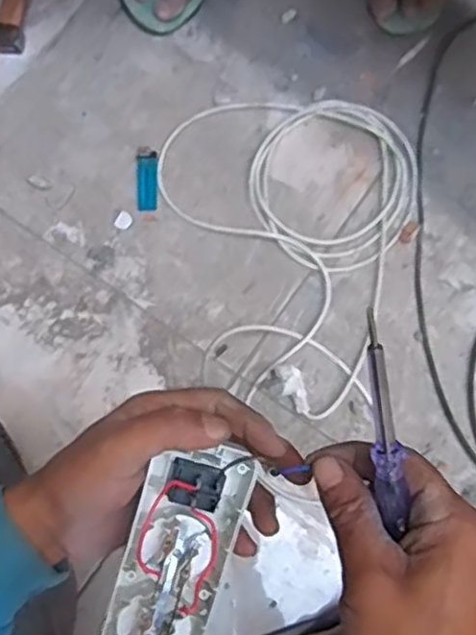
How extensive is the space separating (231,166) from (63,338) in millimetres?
292

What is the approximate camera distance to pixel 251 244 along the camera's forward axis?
33.25 inches

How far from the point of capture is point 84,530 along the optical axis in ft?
1.165

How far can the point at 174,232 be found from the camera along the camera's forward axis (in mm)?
842

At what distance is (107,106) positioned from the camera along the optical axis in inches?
34.91

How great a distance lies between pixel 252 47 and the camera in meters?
0.925

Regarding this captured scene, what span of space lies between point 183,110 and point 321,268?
0.263 meters

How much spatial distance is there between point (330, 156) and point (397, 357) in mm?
265

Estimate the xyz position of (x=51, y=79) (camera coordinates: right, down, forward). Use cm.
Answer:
(-23.7, -29.6, 88.6)

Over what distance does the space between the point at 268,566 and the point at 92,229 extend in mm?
439

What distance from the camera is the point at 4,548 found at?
1.186 feet

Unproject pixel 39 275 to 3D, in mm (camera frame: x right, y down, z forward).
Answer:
(-235, -48, 812)

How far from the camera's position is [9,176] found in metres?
0.844

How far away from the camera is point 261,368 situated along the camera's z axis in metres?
0.806

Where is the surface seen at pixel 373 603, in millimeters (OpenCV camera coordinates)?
(55, 118, 281)

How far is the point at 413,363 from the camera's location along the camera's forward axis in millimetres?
823

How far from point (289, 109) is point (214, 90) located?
9.7cm

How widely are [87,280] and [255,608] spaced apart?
1.365 feet
